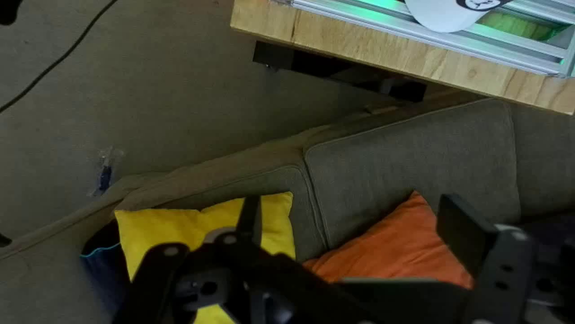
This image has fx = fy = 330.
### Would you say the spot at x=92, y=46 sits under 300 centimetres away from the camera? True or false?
True.

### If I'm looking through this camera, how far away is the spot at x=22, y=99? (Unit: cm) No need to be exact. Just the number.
122

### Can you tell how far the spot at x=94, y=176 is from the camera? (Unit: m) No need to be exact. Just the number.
1.29

